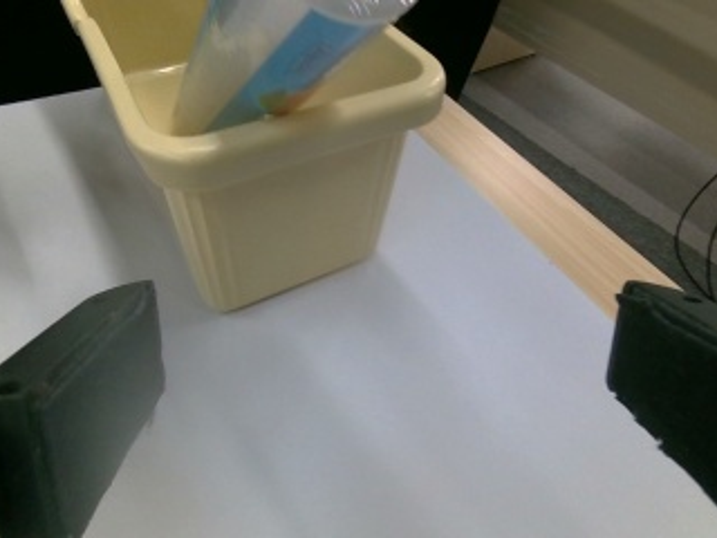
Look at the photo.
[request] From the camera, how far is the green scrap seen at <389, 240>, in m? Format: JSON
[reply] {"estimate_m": null}
[request] Find a wooden strip. Give the pixel, then the depth in m. Format: JSON
[reply] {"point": [538, 211], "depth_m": 0.47}
[request] Distance between the surface at <704, 122> and the surface at <231, 30> please
In m, please. Format: JSON
[reply] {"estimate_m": 1.45}
[request] Locate a basin with one point. Format: JSON
[reply] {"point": [281, 202]}
[request] What's the depth of the surface at <630, 209> in this frame, in m? Format: JSON
[reply] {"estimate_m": 1.46}
